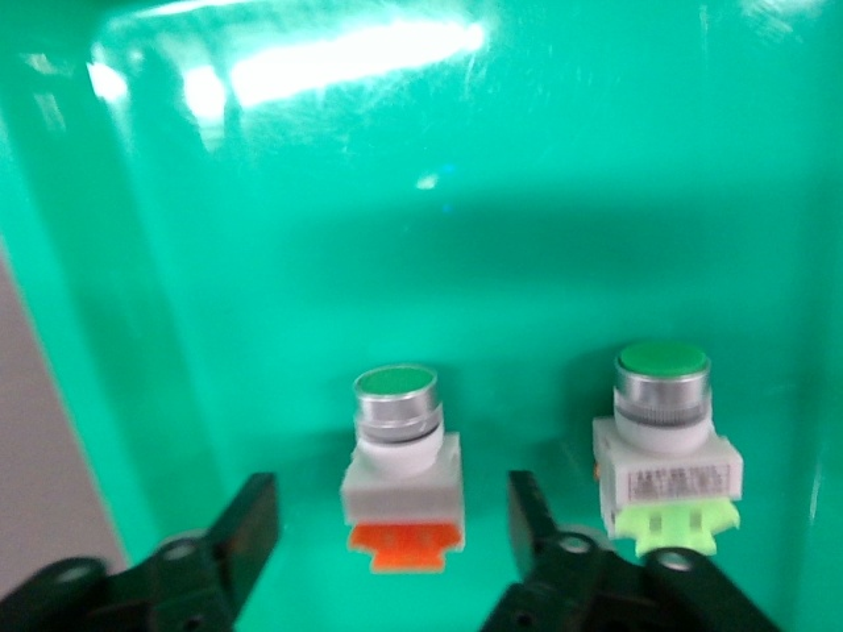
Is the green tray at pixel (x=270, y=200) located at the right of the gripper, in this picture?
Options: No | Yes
No
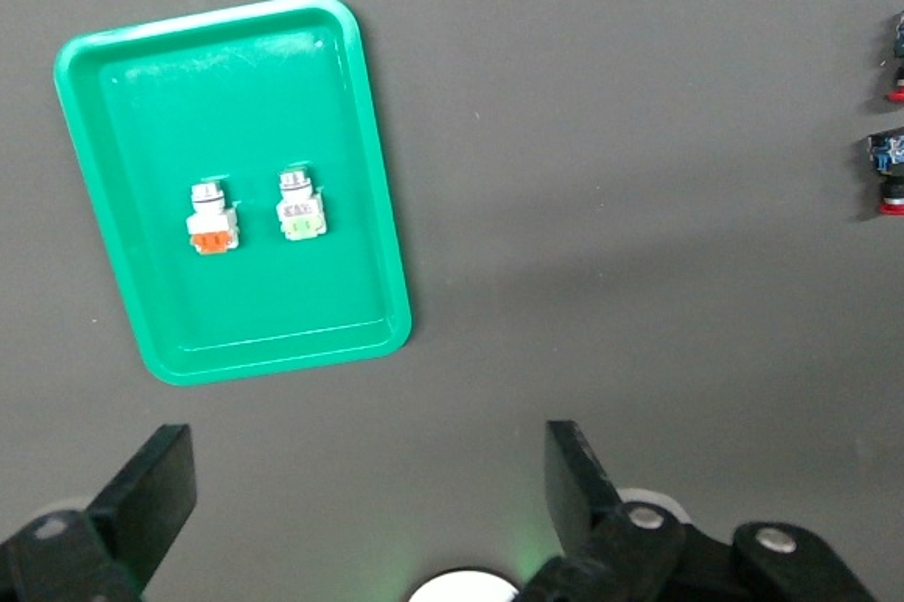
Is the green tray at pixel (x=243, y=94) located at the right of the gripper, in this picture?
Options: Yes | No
No
